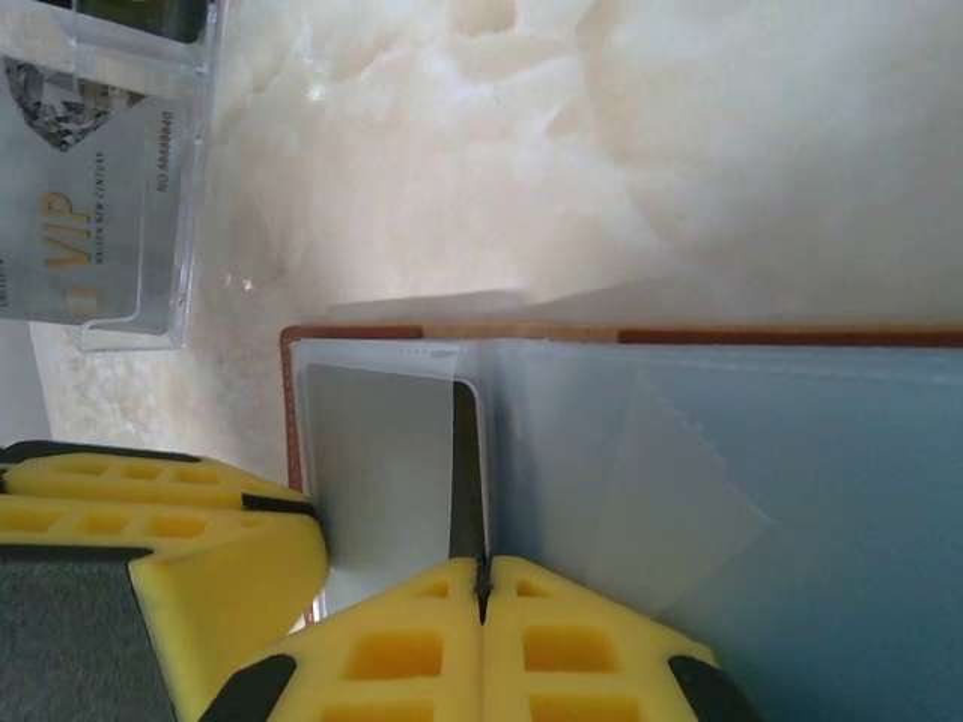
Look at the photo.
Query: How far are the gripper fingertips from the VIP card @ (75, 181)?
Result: Looks like 6.6in.
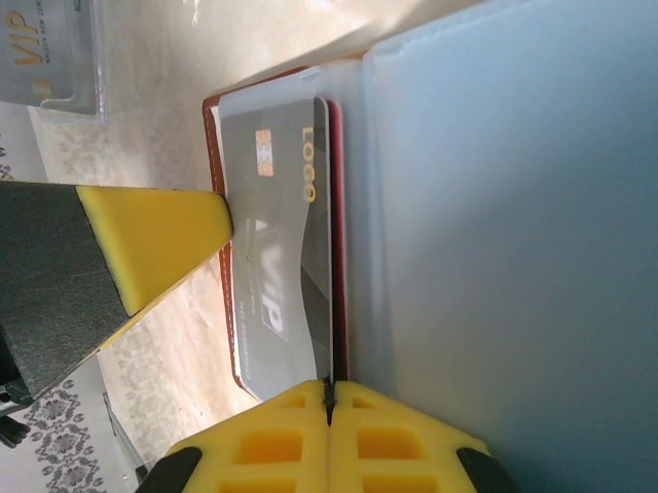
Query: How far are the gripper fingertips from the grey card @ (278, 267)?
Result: Looks like 1.4in.
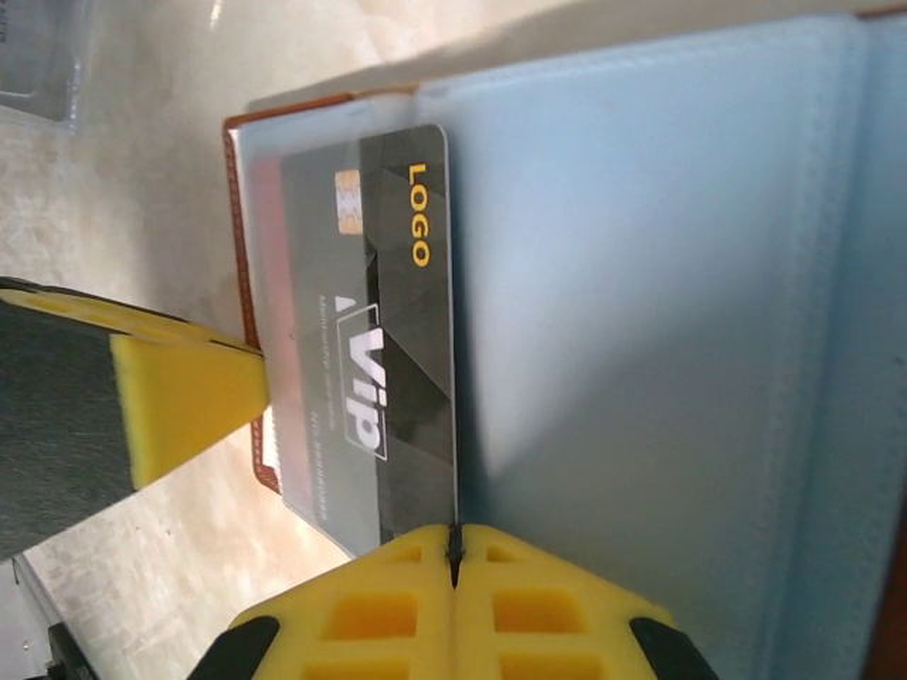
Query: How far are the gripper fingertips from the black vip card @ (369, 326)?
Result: Looks like 1.7in.
